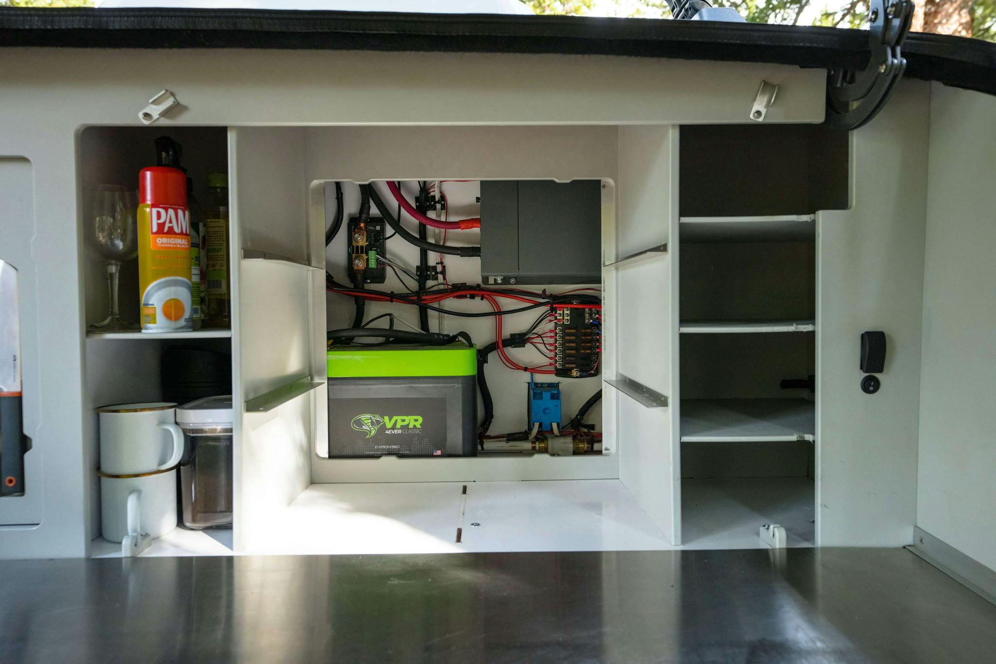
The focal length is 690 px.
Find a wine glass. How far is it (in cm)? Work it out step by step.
Position in the image: (113, 240)
Edges: (112, 184), (115, 330)
Apparent size = √((115 - 112)² + (330 - 184)²) = 146 px
Physical size ≈ 18.5 cm
Depth = focal length × physical size / apparent size = 690 × 18.5 / 146 = 87.4 cm
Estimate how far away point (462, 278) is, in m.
1.21
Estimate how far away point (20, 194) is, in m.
0.82
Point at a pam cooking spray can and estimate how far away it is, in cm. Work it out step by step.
Position in the image: (164, 250)
Edges: (160, 166), (167, 329)
Apparent size = √((167 - 160)² + (329 - 166)²) = 163 px
Physical size ≈ 19.8 cm
Depth = focal length × physical size / apparent size = 690 × 19.8 / 163 = 83.8 cm
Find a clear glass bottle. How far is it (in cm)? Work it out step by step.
Position in the image: (217, 253)
Edges: (215, 173), (219, 326)
Apparent size = √((219 - 215)² + (326 - 173)²) = 153 px
Physical size ≈ 21.5 cm
Depth = focal length × physical size / apparent size = 690 × 21.5 / 153 = 97.0 cm
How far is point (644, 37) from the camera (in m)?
0.74
